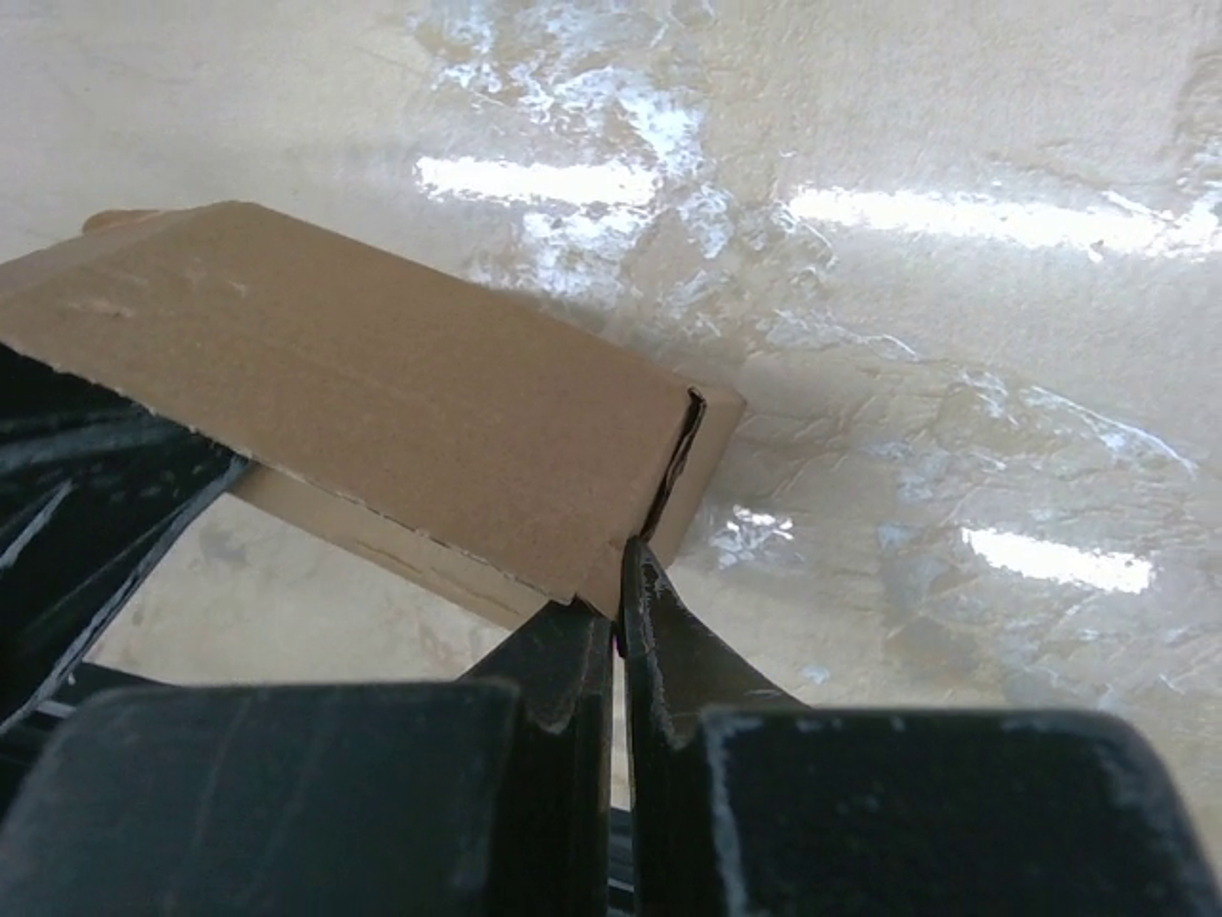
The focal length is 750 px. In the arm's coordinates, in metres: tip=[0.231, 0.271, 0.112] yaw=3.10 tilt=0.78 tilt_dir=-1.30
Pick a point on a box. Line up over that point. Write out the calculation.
Box: at (440, 428)
Spot straight below the gripper: (711, 481)
Gap right in the picture ≈ -0.019 m
Gap up in the picture ≈ 0.028 m
Picture right, in the arm's axes = (cos(yaw), sin(yaw)) = (cos(3.10), sin(3.10)) = (-0.999, 0.042)
Picture up, in the arm's axes = (-sin(yaw), cos(yaw)) = (-0.042, -0.999)
Move = gap right * picture right + gap up * picture up = -0.019 * (-0.999, 0.042) + 0.028 * (-0.042, -0.999) = (0.018, -0.029) m
New position = tip + move = (0.231, 0.271) + (0.018, -0.029) = (0.249, 0.242) m
Length of the move = sqrt(0.018^2 + (-0.029)^2) = 0.034 m
Lined up already (within 0.02 m)? 0.034 >= 0.02, so no
